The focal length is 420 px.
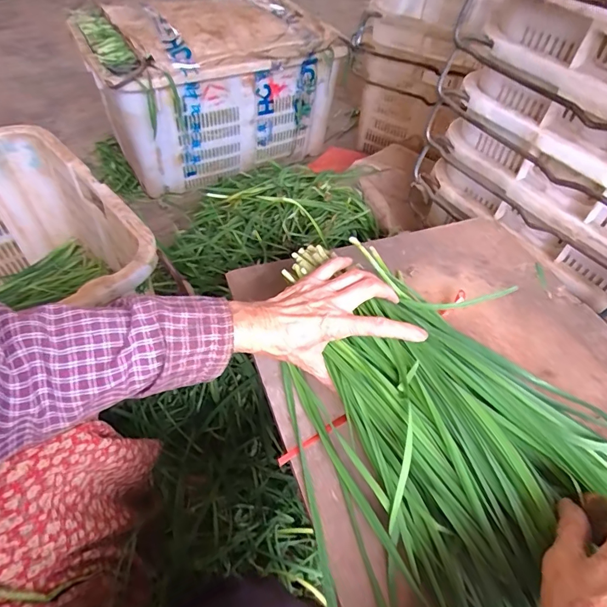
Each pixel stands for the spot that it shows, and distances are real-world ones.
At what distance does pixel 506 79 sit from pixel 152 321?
607 mm

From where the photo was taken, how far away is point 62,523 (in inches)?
15.33

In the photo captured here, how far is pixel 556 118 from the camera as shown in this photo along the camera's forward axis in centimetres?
56.5

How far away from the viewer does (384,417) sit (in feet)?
1.212

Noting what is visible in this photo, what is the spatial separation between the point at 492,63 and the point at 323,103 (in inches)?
27.51

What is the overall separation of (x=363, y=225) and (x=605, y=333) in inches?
17.78

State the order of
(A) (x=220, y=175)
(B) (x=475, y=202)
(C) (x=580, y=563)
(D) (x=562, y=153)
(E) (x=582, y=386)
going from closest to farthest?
(C) (x=580, y=563) < (E) (x=582, y=386) < (D) (x=562, y=153) < (B) (x=475, y=202) < (A) (x=220, y=175)

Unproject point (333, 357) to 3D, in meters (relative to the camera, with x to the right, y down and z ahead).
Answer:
(0.029, 0.051, 0.402)

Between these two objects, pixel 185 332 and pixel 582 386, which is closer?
pixel 185 332

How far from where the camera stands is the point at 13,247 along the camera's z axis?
2.694 feet

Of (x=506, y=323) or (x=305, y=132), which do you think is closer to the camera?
(x=506, y=323)

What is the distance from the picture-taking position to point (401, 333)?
1.261ft

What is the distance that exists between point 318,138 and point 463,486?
120.3 cm

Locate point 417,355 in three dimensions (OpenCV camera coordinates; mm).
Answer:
(104, 47, 385)

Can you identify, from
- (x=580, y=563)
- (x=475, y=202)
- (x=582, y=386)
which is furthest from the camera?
(x=475, y=202)

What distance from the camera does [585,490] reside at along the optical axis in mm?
322

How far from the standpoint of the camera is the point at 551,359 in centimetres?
48.7

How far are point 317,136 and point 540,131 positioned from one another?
84.0 cm

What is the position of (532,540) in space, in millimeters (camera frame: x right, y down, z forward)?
(161, 167, 300)

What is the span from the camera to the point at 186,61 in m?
0.911

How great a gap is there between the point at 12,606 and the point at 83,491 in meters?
0.105

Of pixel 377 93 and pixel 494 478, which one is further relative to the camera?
pixel 377 93

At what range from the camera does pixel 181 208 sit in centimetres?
111.6
